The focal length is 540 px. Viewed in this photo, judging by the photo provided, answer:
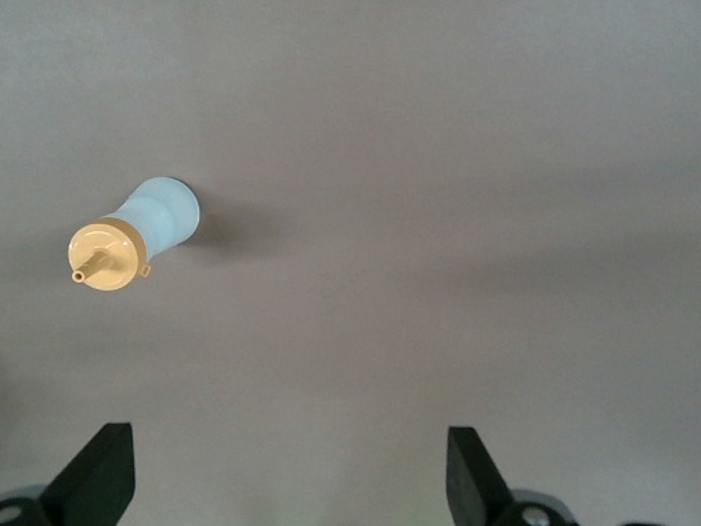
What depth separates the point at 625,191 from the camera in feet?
1.806

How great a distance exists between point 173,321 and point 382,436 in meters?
0.275

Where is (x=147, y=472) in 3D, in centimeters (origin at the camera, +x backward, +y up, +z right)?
(-64.4, -25.3, -24.6)

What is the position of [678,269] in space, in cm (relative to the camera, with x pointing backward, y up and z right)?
(-57.9, -0.6, 34.8)

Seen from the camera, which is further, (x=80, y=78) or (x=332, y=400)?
(x=332, y=400)

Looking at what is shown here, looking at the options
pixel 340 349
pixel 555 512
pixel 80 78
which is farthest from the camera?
pixel 340 349

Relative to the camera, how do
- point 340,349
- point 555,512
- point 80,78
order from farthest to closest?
point 340,349 > point 80,78 > point 555,512

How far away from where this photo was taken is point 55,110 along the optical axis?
50.9cm

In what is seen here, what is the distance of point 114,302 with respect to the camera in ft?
1.885

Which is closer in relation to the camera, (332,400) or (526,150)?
(526,150)

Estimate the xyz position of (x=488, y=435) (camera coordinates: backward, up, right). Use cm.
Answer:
(-63.9, -20.1, 16.1)

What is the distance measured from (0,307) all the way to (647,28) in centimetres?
72.1

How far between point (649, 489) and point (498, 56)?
21.46 inches

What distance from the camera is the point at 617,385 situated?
0.622 meters

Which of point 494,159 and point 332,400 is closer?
point 494,159

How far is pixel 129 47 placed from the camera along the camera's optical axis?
49.3cm

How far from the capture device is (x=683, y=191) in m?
0.552

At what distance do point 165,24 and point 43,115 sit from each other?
15.4 centimetres

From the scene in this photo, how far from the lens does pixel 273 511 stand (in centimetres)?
66.6

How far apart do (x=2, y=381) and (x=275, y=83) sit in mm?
461

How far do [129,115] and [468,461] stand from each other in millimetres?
494

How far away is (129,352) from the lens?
59.4 centimetres

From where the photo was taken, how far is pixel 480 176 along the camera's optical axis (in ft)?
1.777
